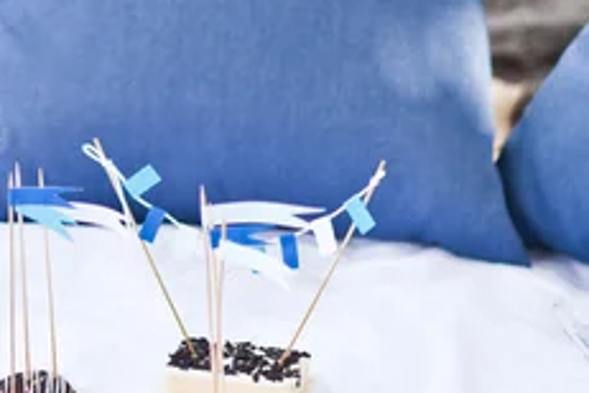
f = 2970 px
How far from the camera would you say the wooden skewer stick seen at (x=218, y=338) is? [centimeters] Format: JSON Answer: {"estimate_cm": 211.4}
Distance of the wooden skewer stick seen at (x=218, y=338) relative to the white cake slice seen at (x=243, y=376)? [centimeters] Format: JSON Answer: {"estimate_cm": 7.3}
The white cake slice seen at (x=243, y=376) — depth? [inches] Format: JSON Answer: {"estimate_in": 85.5}
